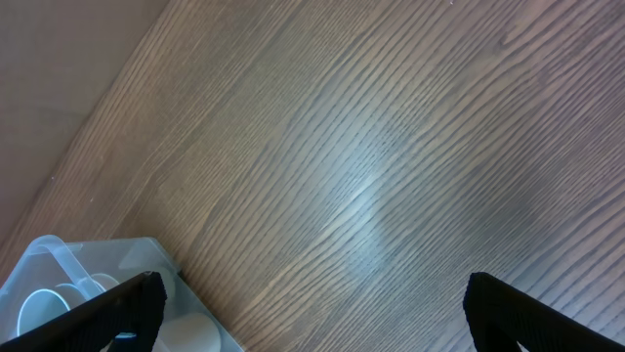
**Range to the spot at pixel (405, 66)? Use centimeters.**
34.1 cm

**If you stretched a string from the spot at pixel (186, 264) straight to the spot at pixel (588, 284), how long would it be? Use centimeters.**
44.3 cm

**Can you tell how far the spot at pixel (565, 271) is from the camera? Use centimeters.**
29.3 cm

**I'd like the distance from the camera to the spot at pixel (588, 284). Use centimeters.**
28.8 cm

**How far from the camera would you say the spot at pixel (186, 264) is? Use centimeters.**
42.3 cm

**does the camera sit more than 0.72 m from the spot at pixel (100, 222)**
no

